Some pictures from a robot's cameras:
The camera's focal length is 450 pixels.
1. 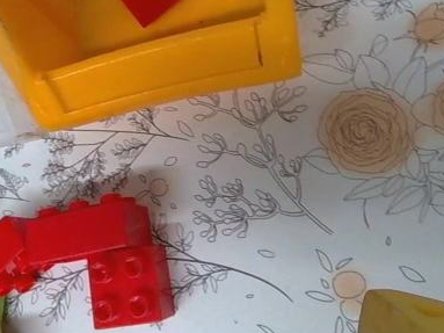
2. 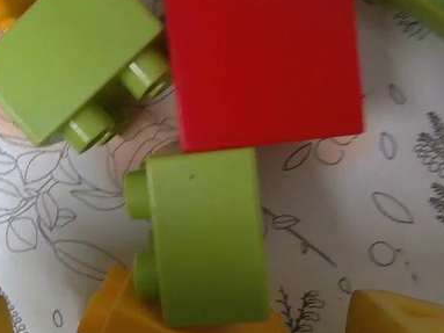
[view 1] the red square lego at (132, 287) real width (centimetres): 3.5
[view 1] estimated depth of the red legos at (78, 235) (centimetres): 19.3
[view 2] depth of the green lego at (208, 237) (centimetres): 8.0
